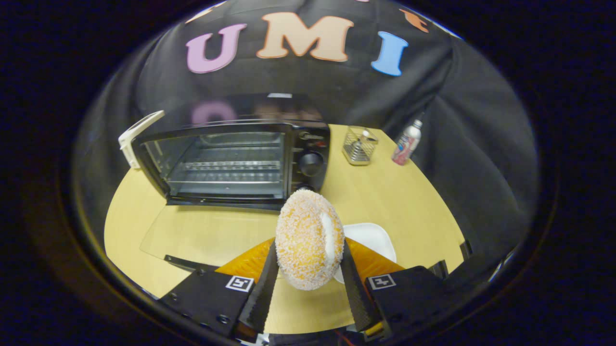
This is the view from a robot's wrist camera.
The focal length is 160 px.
At what distance from the camera does pixel 208,245 appear? Roughly is fine.
About 0.22 m

How far off is pixel 199,128 from whoever took this picture? Roughly is fine.
About 0.16 m

Compute the depth of pixel 377,272 in camera coordinates. Roughly is fine.
About 0.07 m

I want to know how far pixel 308,62 is from the camera. Roughly is fine.
About 0.44 m

Find out if pixel 374,83 is farther than 1 m from the camera
No

How far back from the lens is pixel 186,118? Roughly is fine.
About 0.18 m

Can you estimate how far pixel 208,245 is from pixel 288,186? Roughly is fine.
About 0.20 m

From the camera, how far is pixel 288,186? Roughly is fine.
About 0.26 m

